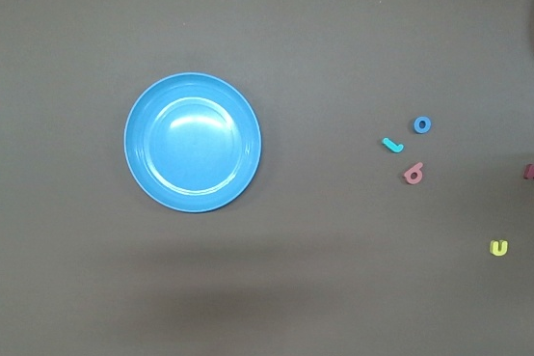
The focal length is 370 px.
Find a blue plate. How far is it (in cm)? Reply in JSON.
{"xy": [192, 129], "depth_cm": 55.6}
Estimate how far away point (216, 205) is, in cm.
56.1
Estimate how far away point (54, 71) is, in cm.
54.2
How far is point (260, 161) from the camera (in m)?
0.568
